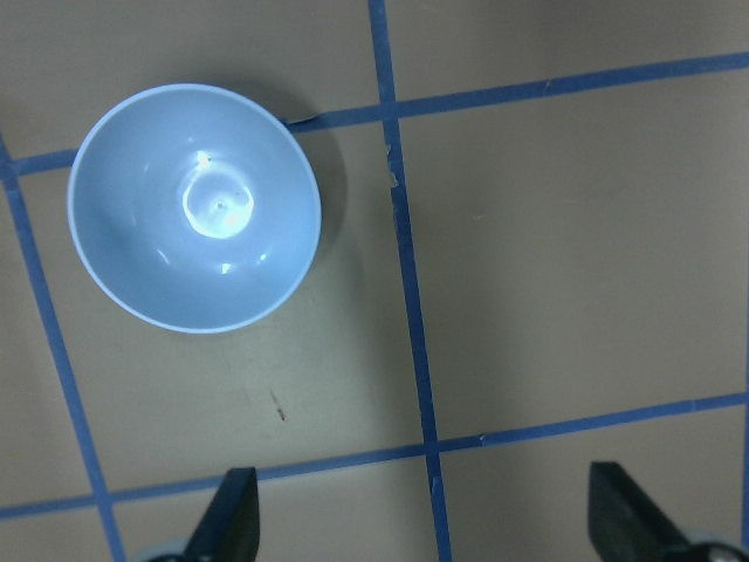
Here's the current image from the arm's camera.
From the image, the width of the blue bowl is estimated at 5 in.
